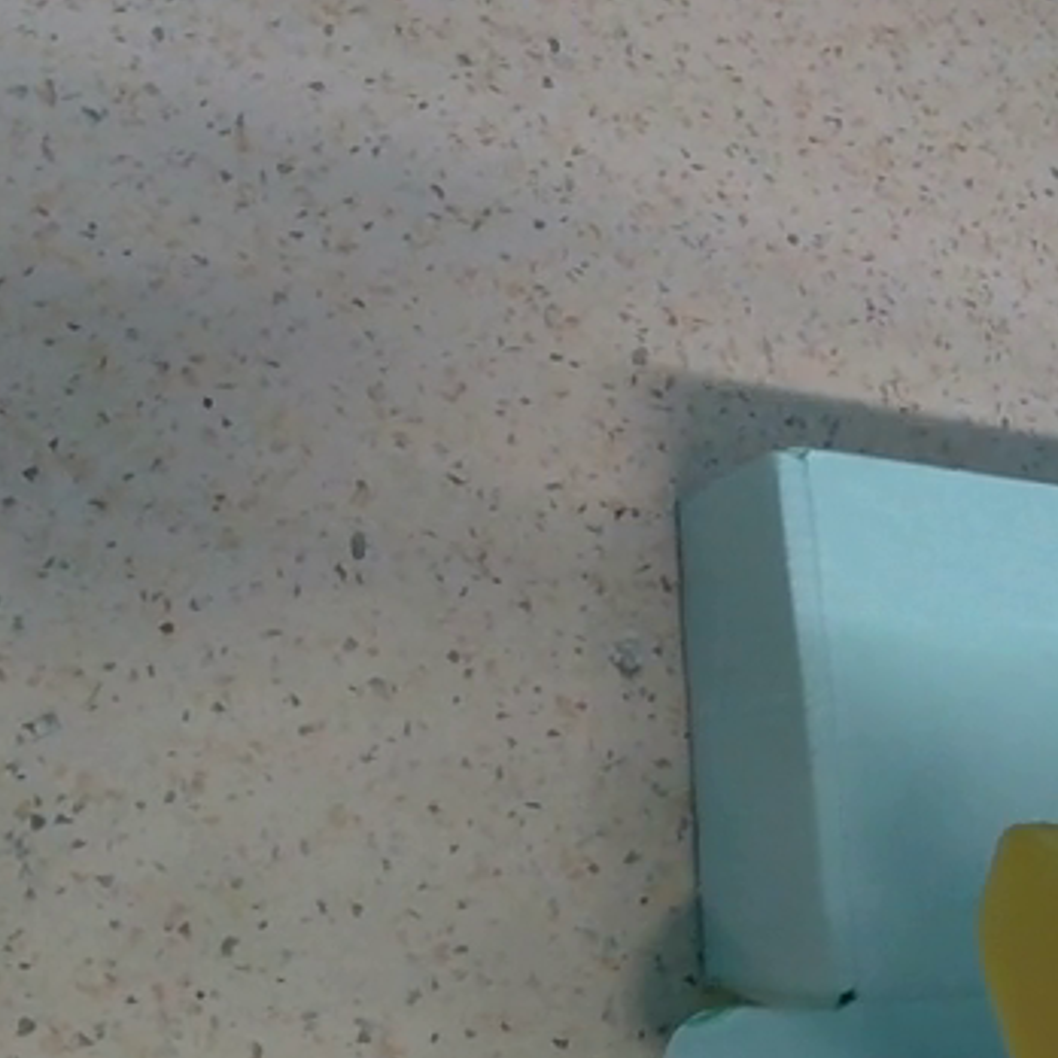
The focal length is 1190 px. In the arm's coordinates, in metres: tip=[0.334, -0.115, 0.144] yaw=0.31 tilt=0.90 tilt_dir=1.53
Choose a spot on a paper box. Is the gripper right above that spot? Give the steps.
Paper box: at (1029, 691)
Going straight down, the gripper lands at: (170, 878)
Offset right in the image: about 0.164 m
Offset up in the image: about 0.037 m
Image right, in the arm's axes = (cos(yaw), sin(yaw)) = (cos(0.31), sin(0.31)) = (0.952, 0.305)
Image up, in the arm's axes = (-sin(yaw), cos(yaw)) = (-0.305, 0.952)
Move = offset right * image right + offset up * image up = 0.164 * (0.952, 0.305) + 0.037 * (-0.305, 0.952) = (0.145, 0.085) m
New position = tip + move = (0.334, -0.115) + (0.145, 0.085) = (0.479, -0.030) m
Distance to move = sqrt(0.145^2 + 0.085^2) = 0.168 m
Lined up (within 0.02 m)? 0.168 >= 0.02, so no
